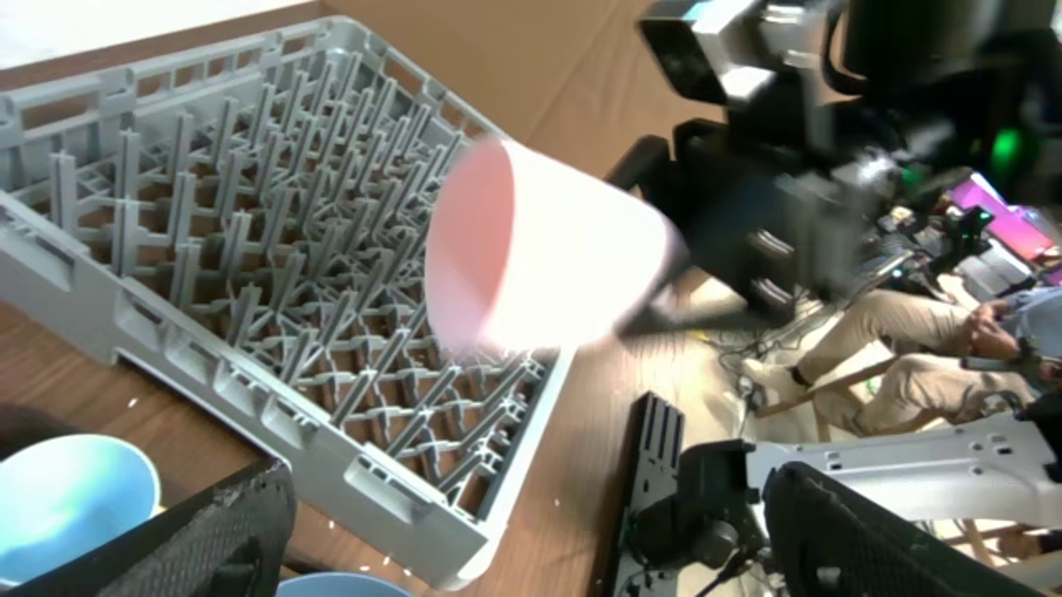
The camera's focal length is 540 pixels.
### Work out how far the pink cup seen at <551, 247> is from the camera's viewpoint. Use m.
It's about 0.172 meters away.

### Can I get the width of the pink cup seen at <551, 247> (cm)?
7.9 centimeters, roughly.

